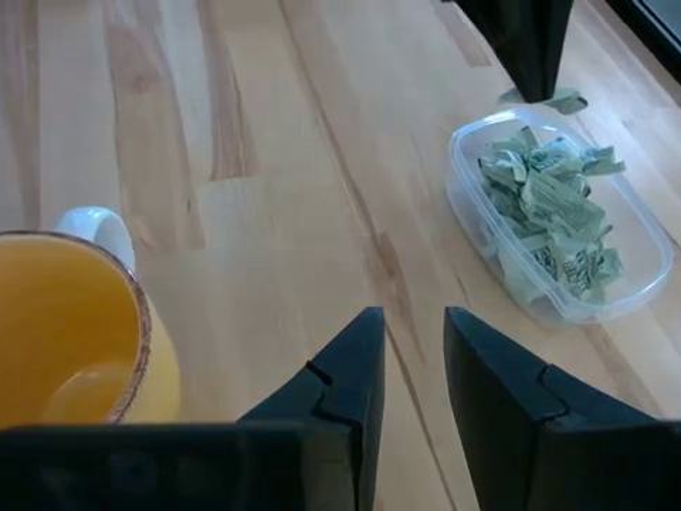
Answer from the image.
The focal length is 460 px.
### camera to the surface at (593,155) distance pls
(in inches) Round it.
11 in from the camera.

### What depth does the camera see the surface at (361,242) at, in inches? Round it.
It's roughly 12 in from the lens.

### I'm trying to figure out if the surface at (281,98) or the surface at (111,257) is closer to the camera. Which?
The surface at (111,257) is the nearer one.

